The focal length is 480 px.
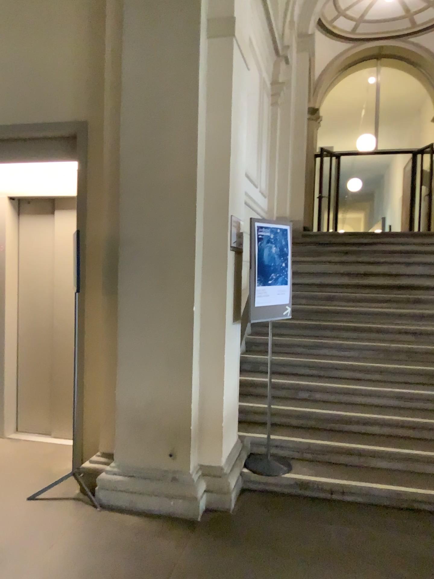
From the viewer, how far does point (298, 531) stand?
2895 mm

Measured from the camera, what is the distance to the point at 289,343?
4.88m

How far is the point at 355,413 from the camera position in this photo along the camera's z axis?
12.9ft

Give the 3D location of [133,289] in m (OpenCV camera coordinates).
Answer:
(-0.55, 0.04, 3.18)

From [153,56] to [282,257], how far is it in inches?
65.2

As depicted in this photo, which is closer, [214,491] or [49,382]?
[214,491]

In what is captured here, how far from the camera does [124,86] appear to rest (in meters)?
3.22

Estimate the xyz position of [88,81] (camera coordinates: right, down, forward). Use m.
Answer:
(-0.98, -1.55, 3.68)

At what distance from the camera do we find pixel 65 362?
4395 millimetres

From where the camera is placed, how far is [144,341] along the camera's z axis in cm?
317

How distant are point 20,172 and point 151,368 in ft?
7.66

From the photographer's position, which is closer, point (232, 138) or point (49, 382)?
point (232, 138)

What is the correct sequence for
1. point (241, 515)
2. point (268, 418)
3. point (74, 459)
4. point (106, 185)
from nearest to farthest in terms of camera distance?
point (241, 515) < point (106, 185) < point (74, 459) < point (268, 418)

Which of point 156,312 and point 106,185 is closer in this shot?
point 156,312

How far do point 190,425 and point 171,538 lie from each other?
2.13ft

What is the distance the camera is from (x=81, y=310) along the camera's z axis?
3.77 metres

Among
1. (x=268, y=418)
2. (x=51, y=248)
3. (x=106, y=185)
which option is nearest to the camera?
(x=106, y=185)

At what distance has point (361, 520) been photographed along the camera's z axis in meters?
3.03

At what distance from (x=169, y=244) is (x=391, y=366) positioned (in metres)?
2.49

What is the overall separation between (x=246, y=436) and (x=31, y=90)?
325cm

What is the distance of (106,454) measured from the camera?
133 inches

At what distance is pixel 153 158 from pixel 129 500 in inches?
87.2

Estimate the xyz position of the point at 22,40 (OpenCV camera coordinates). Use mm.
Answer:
(-1533, -1919, 3803)
